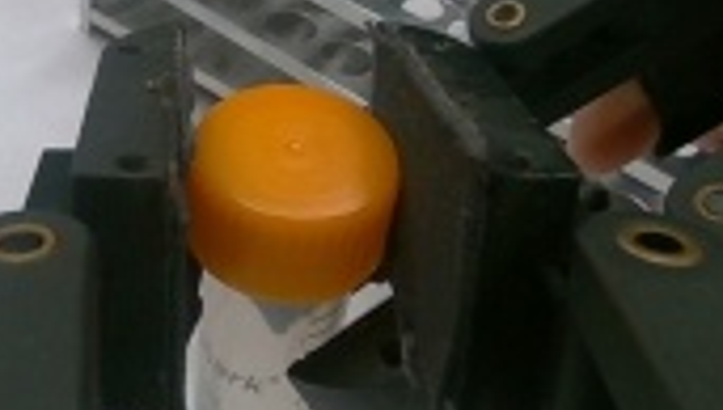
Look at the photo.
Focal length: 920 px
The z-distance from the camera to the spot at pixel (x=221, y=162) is 8.9 centimeters.
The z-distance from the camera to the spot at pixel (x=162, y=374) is 8.1 centimeters.
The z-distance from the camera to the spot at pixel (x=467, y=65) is 9.8 centimeters.
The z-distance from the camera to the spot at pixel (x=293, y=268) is 8.9 centimeters.
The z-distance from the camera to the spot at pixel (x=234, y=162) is 9.0 centimeters.
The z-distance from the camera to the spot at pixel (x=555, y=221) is 7.9 centimeters.
